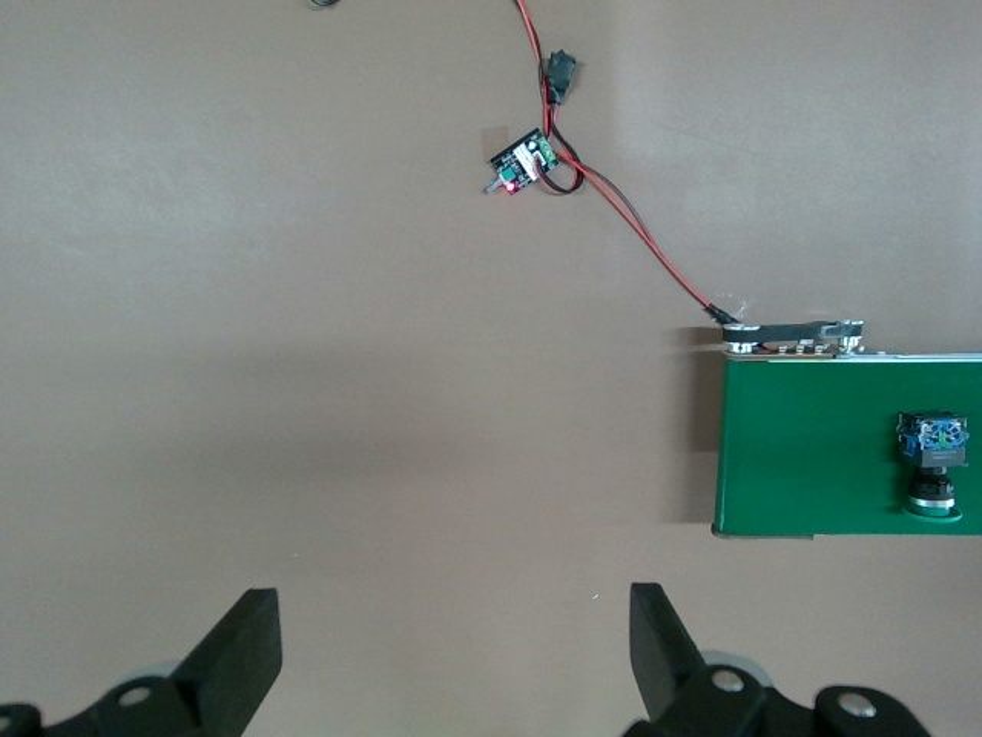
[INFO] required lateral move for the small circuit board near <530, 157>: right
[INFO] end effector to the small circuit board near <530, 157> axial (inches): 14
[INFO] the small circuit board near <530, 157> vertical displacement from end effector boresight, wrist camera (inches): 8 up
